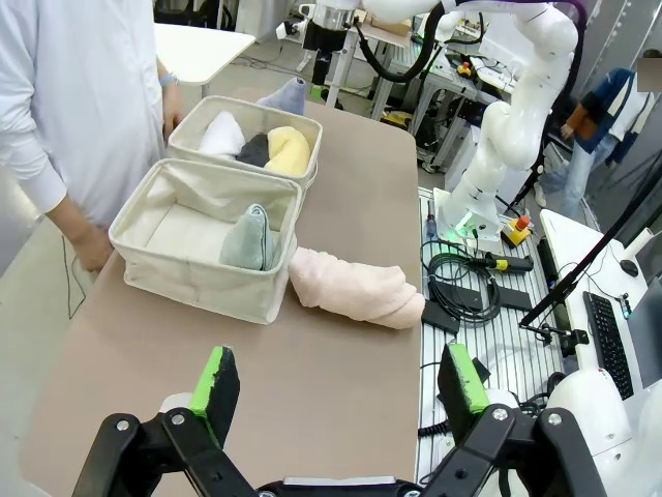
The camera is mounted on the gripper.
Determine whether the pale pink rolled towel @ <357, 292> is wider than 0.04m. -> Yes
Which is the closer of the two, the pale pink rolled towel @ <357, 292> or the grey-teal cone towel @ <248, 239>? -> The grey-teal cone towel is closer to the camera.
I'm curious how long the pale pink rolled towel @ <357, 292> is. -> My estimate is 0.235m.
